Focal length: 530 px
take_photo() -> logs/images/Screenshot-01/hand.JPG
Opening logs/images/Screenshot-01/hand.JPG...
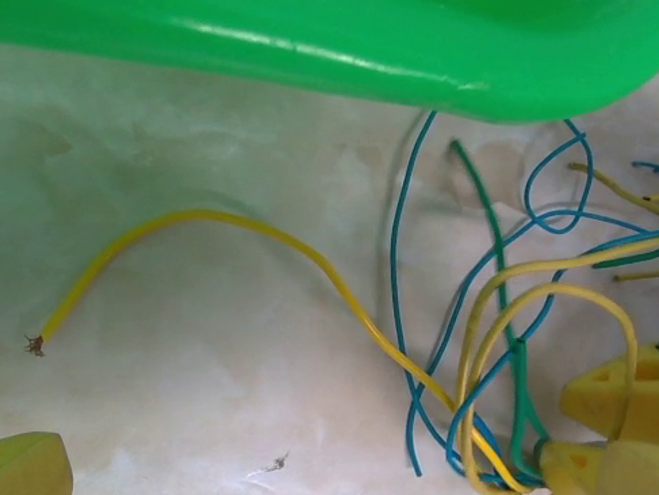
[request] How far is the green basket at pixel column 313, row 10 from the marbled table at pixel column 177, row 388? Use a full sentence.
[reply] In the real scene, the green basket at pixel column 313, row 10 and the marbled table at pixel column 177, row 388 are separated by 11.4 centimetres, point to point.
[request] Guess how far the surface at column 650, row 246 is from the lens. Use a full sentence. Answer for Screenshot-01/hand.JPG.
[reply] The camera is separated from the surface at column 650, row 246 by 24.1 centimetres.
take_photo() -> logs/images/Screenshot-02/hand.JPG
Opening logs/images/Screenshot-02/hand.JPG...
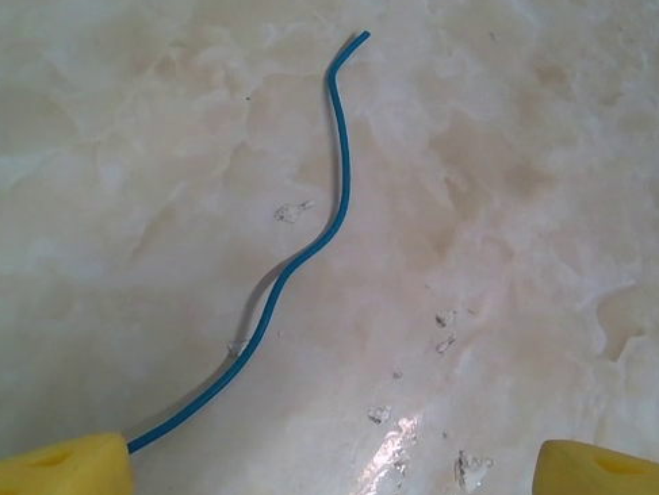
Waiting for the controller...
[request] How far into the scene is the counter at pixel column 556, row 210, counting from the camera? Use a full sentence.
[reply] The range from the camera to the counter at pixel column 556, row 210 is 25.0 centimetres.
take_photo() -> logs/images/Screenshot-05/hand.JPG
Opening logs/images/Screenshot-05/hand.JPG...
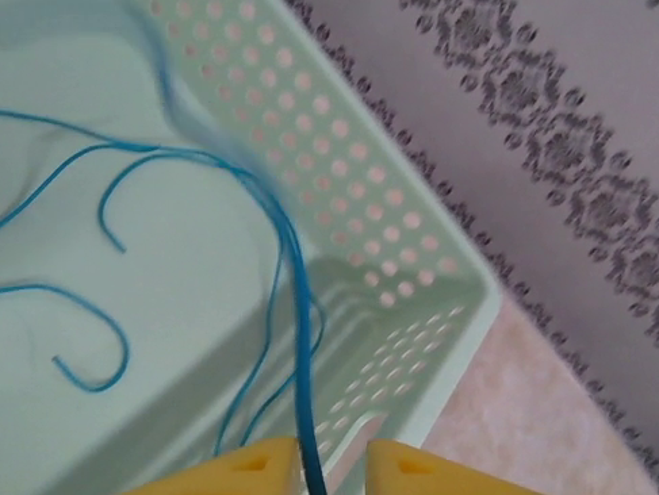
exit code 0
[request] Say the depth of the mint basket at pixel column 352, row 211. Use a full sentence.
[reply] The mint basket at pixel column 352, row 211 is at a depth of 28.9 centimetres.
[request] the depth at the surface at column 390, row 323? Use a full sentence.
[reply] The surface at column 390, row 323 appears at a camera distance of 30.1 centimetres.
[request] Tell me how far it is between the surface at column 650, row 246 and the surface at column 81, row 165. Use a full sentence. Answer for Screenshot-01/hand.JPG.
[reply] The distance of the surface at column 650, row 246 from the surface at column 81, row 165 is about 23.5 centimetres.
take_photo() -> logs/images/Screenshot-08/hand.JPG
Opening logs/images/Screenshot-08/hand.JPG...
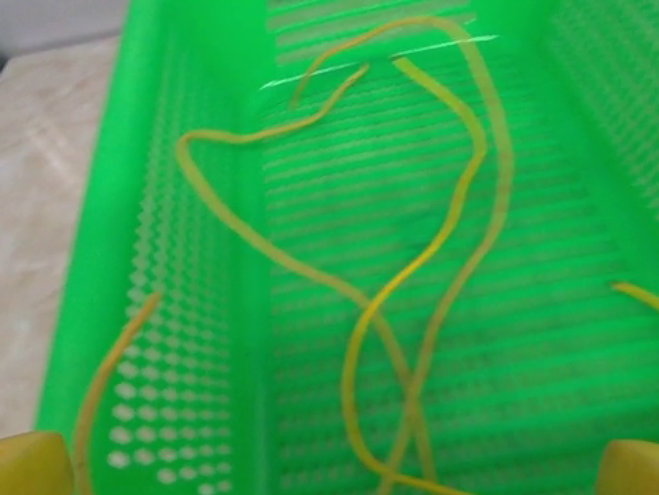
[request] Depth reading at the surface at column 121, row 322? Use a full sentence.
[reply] As far as I can tell, the surface at column 121, row 322 is 17.7 centimetres from the camera.
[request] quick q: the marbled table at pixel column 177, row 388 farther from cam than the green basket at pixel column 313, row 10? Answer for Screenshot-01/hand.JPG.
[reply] yep
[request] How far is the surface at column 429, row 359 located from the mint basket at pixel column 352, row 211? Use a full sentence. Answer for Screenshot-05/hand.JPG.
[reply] Going straight from the surface at column 429, row 359 to the mint basket at pixel column 352, row 211 covers 9.4 centimetres.
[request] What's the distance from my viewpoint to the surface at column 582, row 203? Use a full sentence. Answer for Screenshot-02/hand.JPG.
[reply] In camera coordinates, the surface at column 582, row 203 has a depth of 25.8 centimetres.
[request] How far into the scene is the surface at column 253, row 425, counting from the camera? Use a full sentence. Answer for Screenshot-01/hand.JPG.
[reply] The surface at column 253, row 425 sits 15.4 centimetres from the camera.
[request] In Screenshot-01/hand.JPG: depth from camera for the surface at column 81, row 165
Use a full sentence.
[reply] The depth of the surface at column 81, row 165 is 13.8 centimetres.
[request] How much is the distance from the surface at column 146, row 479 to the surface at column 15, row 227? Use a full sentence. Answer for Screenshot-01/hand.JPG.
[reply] The Euclidean distance from the surface at column 146, row 479 to the surface at column 15, row 227 measures 7.3 centimetres.
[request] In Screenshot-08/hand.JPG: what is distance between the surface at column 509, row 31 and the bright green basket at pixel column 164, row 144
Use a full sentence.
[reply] The estimated distance from the bright green basket at pixel column 164, row 144 to the surface at column 509, row 31 is 23.8 centimetres.
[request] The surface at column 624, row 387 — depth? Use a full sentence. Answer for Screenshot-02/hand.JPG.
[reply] The camera's distance to the surface at column 624, row 387 comes out to 23.3 centimetres.
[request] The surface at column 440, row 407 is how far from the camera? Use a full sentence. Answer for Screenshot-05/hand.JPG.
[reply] From the lens, the surface at column 440, row 407 is about 20.8 centimetres away.
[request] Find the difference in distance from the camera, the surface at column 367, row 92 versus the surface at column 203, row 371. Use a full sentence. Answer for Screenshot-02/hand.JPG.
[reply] Compared with the surface at column 203, row 371, the surface at column 367, row 92 is farther from the lens by 6.0 centimetres.
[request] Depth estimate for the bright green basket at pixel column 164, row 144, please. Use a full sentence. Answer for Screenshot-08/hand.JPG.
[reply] Relative to the camera, the bright green basket at pixel column 164, row 144 sits at a depth of 24.7 centimetres.
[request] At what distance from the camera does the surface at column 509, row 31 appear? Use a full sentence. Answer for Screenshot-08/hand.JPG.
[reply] The surface at column 509, row 31 has a depth from the camera of 35.0 centimetres.
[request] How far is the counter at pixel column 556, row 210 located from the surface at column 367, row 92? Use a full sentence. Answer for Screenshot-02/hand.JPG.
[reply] Measured in 3D, the distance from the counter at pixel column 556, row 210 to the surface at column 367, row 92 is 10.5 centimetres.
